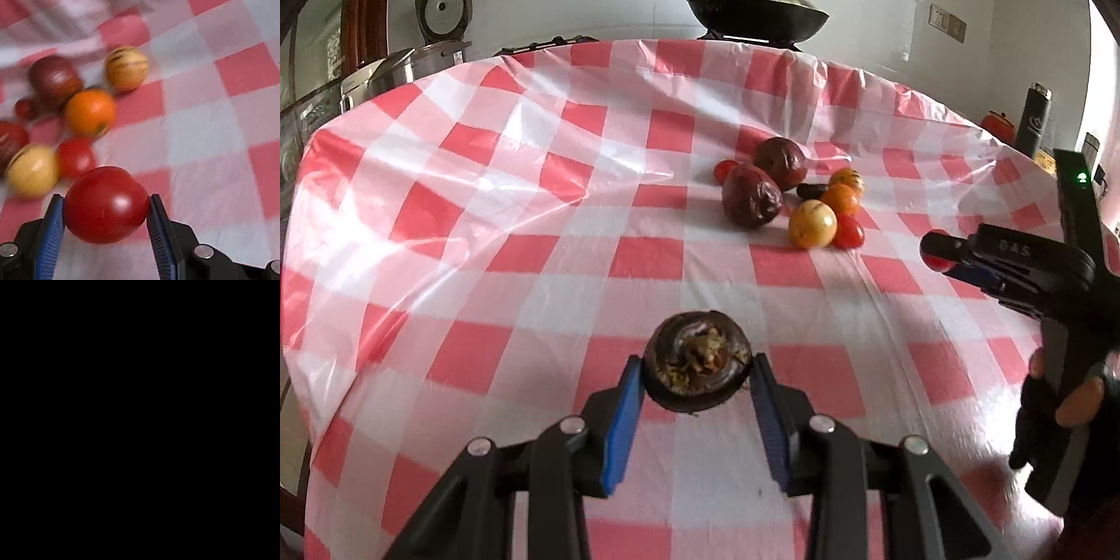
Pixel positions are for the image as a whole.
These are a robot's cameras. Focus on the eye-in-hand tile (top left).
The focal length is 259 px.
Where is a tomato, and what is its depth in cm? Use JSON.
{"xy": [105, 204], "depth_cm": 10.8}
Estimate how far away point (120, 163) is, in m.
0.21
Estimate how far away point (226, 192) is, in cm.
14.7
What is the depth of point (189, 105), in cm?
21.3
